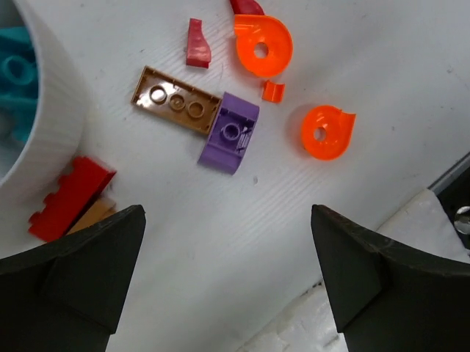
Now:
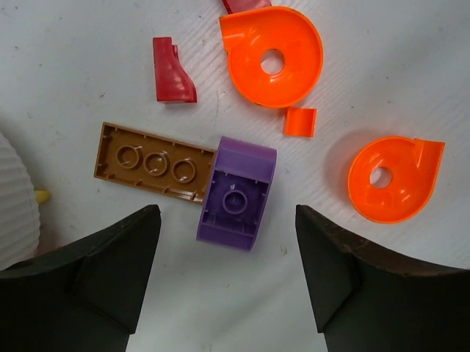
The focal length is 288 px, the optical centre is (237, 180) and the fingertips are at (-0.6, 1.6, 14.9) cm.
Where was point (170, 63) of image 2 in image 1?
[199, 36]
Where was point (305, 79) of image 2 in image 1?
[281, 64]
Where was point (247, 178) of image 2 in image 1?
[241, 116]
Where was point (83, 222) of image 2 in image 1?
[108, 142]
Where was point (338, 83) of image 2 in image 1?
[297, 73]
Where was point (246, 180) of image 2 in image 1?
[240, 119]
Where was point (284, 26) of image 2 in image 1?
[272, 29]
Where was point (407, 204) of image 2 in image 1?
[335, 150]
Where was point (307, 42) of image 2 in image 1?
[283, 43]
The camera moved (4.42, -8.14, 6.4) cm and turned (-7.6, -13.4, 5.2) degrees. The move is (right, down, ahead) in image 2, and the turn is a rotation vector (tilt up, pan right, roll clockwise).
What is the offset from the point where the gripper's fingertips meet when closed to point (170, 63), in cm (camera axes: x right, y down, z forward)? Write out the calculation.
Same point in image 1: (199, 36)
Lens distortion: small
Corrected for the turn = (199, 36) rotated by (7.6, 13.4, -5.2) degrees = (251, -13)
Disparity in x = 251 - 170 = 81 px
Pixels from centre = 251 - 237 = 14 px
Depth = (focal length * move right - pixels from centre * move ahead) / disparity = (288 * 4.42 - 14 * 6.4) / 81 = (1272.96 - 89.6) / 81 = 1183.36 / 81 = 14.6 cm
Right of the camera = (x - centre x) * depth / focal length = (170 - 237) * 14.6 / 288 = -3.4 cm
Down from the camera = (y - centre y) * depth / focal length = (63 - 180) * 14.6 / 288 = -5.9 cm
From the fingertips = (right, down, depth) - fingertips = (-3.4, -5.9, 14.6) - (-0.6, 1.6, 14.9) = (-2.8, -7.5, -0.3) cm
Between the fingers? no
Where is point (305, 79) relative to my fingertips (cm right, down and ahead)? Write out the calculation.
Same point in image 1: (281, 64)
Lens distortion: small
Corrected for the turn = (281, 64) rotated by (7.6, 13.4, -5.2) degrees = (345, 0)
Disparity in y = 0 - 79 = -79 px
Pixels from centre = 0 - 180 = -180 px
Depth = (focal length * move down - pixels from centre * move ahead) / disparity = (288 * (-8.14) - (-180) * 6.4) / (-79) = (-2344.32 - (-1152)) / (-79) = -1192.32 / (-79) = 15.1 cm
Right of the camera = (x - centre x) * depth / focal length = (305 - 237) * 15.1 / 288 = 3.6 cm
Down from the camera = (y - centre y) * depth / focal length = (79 - 180) * 15.1 / 288 = -5.3 cm
From the fingertips = (right, down, depth) - fingertips = (3.6, -5.3, 15.1) - (-0.6, 1.6, 14.9) = (4.2, -6.9, 0.2) cm
Between the fingers? no
